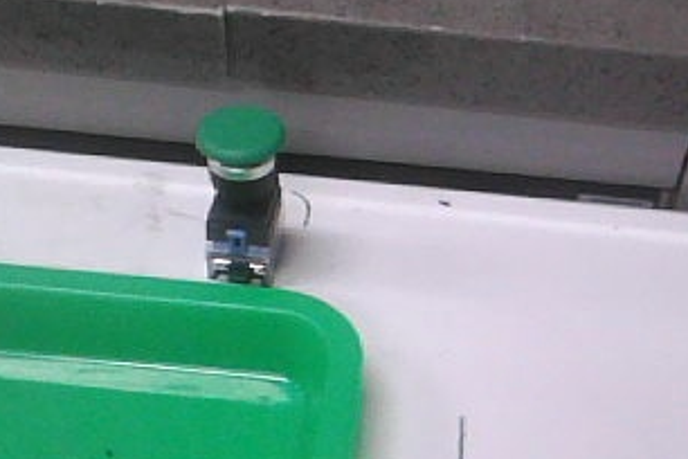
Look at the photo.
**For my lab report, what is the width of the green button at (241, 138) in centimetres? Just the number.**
3.7

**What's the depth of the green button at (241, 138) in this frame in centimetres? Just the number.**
46.7

